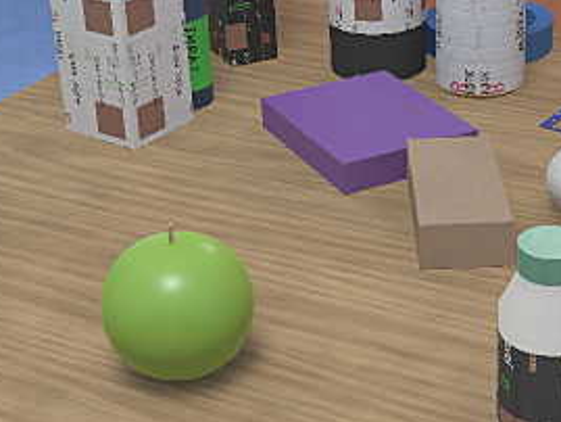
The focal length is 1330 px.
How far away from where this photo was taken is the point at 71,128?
965 mm

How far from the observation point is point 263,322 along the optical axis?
0.723 meters

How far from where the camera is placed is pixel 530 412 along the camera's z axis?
0.583 metres

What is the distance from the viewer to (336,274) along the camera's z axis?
764 mm

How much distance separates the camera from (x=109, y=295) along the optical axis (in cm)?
65.6
